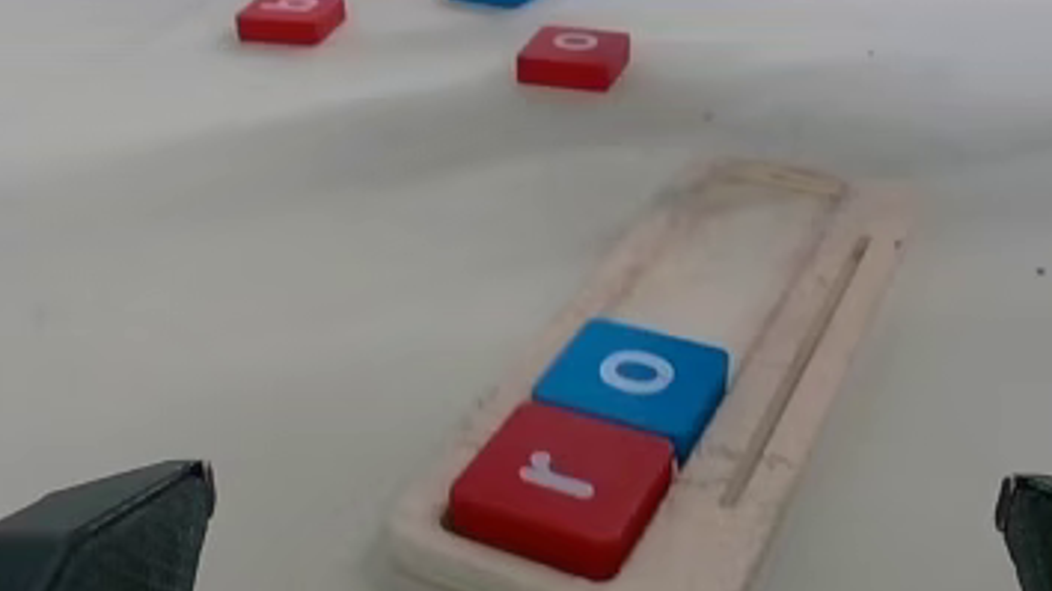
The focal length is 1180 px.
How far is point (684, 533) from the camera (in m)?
0.179
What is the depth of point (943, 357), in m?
0.231
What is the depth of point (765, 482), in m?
0.188
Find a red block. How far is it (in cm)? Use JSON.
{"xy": [563, 491], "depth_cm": 17.8}
